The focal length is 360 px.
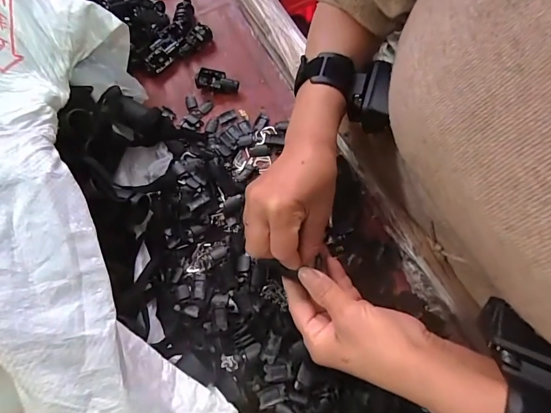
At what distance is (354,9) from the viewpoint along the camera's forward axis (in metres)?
0.319

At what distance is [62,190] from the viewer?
9.38 inches

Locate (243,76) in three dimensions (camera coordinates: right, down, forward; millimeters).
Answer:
(-43, -169, 447)

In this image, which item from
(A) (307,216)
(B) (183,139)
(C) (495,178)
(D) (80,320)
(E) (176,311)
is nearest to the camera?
(C) (495,178)

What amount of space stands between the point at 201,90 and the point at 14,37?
0.675ft

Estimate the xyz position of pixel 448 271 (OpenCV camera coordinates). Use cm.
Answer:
(15.0, 5.4, 35.1)

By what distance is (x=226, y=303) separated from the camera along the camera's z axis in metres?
0.342

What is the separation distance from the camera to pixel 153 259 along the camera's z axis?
362mm

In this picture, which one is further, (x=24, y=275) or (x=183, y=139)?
(x=183, y=139)

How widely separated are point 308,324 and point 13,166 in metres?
0.241

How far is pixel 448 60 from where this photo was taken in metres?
0.208

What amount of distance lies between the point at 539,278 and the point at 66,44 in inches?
16.11

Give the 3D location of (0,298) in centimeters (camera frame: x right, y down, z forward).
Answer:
(-16.1, 5.3, 20.5)

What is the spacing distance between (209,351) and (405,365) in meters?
0.153

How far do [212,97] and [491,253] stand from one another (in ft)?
1.109

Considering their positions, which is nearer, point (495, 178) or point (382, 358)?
point (495, 178)

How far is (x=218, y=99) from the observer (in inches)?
17.22

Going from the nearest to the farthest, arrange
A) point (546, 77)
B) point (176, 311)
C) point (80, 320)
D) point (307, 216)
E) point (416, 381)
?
point (546, 77), point (80, 320), point (416, 381), point (307, 216), point (176, 311)

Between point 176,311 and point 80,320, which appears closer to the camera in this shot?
point 80,320

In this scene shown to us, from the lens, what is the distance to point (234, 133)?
421mm

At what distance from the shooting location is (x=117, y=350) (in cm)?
23.1

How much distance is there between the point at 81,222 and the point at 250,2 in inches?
15.23

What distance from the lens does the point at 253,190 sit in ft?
0.954
